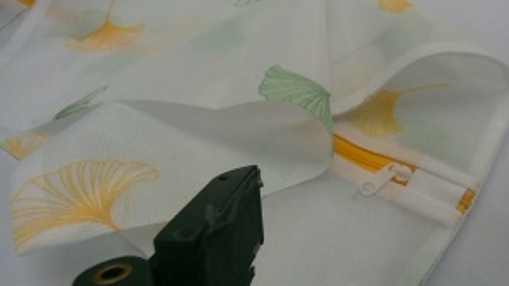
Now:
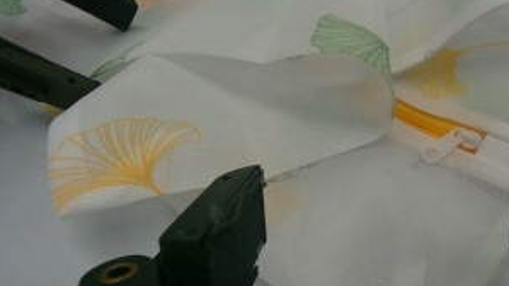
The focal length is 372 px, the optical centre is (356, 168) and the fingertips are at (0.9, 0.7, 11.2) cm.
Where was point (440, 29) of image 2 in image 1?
[376, 76]
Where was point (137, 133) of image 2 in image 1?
[97, 174]
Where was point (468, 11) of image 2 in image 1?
[400, 60]
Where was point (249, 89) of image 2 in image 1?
[203, 132]
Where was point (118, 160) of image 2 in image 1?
[78, 199]
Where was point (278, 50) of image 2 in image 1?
[230, 97]
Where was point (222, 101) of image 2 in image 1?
[177, 143]
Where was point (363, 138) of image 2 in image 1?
[308, 174]
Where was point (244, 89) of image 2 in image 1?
[198, 132]
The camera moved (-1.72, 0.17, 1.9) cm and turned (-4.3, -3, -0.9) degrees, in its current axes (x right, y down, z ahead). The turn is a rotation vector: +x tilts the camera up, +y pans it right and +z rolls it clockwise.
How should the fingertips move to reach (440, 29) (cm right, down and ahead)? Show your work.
Same point in image 1: (376, 76)
Lens distortion: small
With the camera's turn undone = (376, 76) rotated by (4.3, 3, 0.9) degrees = (398, 46)
Shift in x = 398 - 440 = -42 px
Pixels from centre = 398 - 356 = 42 px
Depth = (focal length × move right - pixels from centre × move ahead) / shift = (372 × (-1.72) - 42 × 1.9) / (-42) = (-639.84 - 79.8) / (-42) = -719.64 / (-42) = 17.1 cm
Right of the camera = (x - centre x) × depth / focal length = (440 - 356) × 17.1 / 372 = 3.9 cm
Down from the camera = (y - centre y) × depth / focal length = (29 - 168) × 17.1 / 372 = -6.4 cm
From the fingertips = (right, down, depth) - fingertips = (3.9, -6.4, 17.1) - (0.9, 0.7, 11.2) = (3.0, -7.1, 5.9) cm
Between the fingers? no
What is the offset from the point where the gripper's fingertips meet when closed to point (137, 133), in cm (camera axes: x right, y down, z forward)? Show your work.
Same point in image 1: (97, 174)
Lens distortion: small, but the parallax is too slight for a reliable depth
Estimated depth ≈ 13.9 cm
Right of the camera = (x - centre x) × depth / focal length = (137 - 356) × 13.9 / 372 = -8.2 cm
Down from the camera = (y - centre y) × depth / focal length = (133 - 168) × 13.9 / 372 = -1.3 cm
From the fingertips = (right, down, depth) - fingertips = (-8.2, -1.3, 13.9) - (0.9, 0.7, 11.2) = (-9.1, -2.0, 2.7) cm
Between the fingers? no
